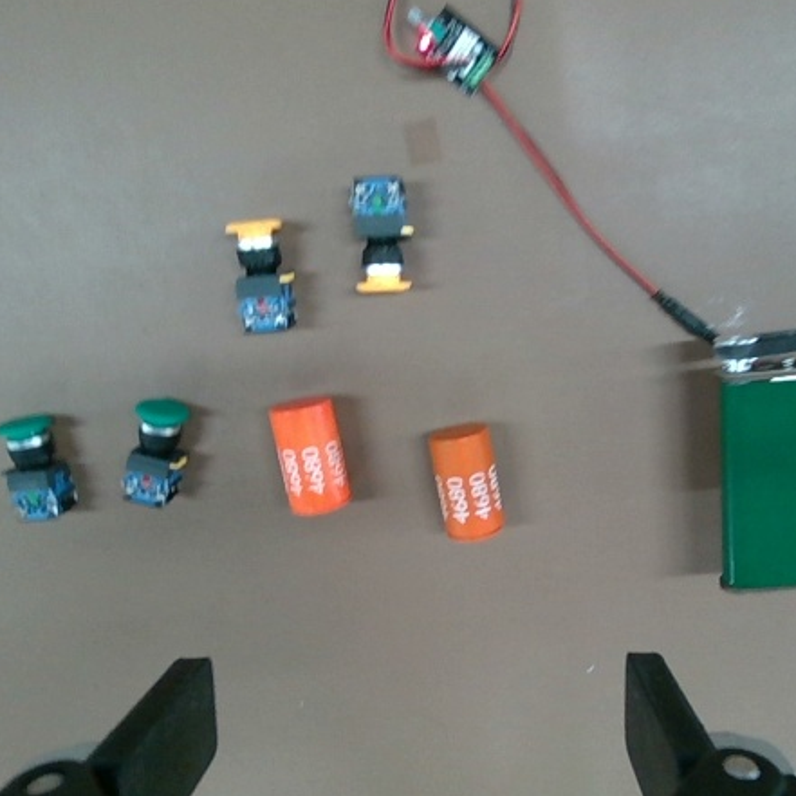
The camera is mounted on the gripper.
What 3D move, in the hand's own frame, puts the fingertips on the orange cylinder at pixel (304, 425)?

10.7 centimetres left, 2.0 centimetres up and 33.7 centimetres forward in the gripper frame.

Find the offset of the green-capped button at pixel (159, 412) from the fingertip point, expressed in the gripper frame.

21.9 centimetres left, 2.7 centimetres up and 35.6 centimetres forward to reach the green-capped button at pixel (159, 412).

